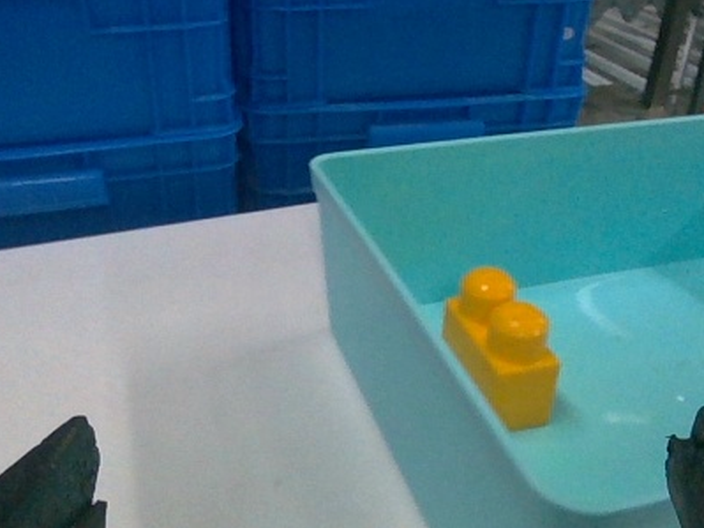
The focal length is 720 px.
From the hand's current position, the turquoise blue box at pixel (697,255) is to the right.
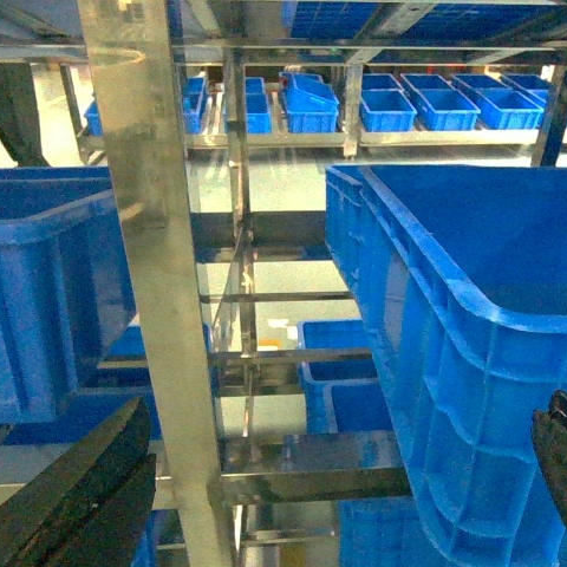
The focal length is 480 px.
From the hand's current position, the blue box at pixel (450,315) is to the right.
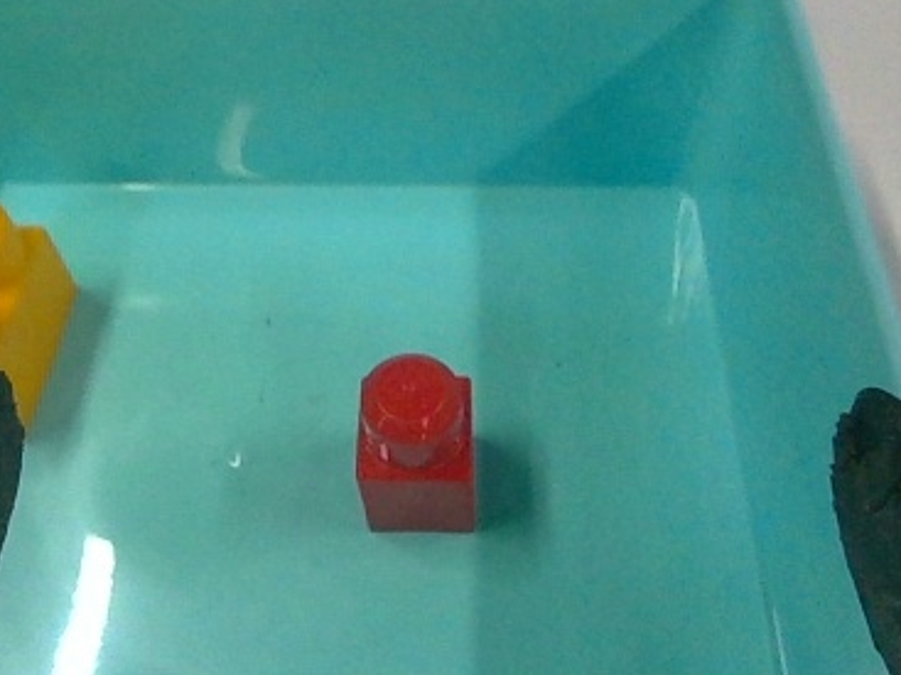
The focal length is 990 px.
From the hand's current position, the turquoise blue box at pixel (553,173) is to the right.
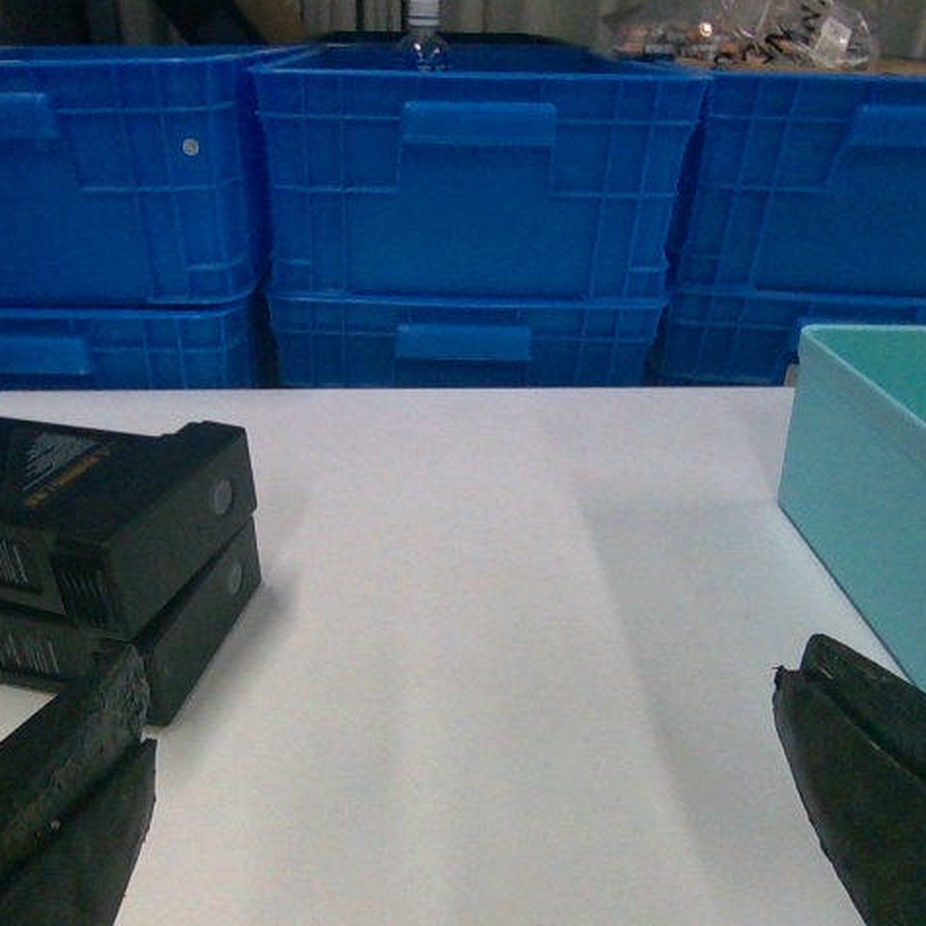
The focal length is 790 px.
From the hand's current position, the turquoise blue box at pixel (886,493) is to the right.
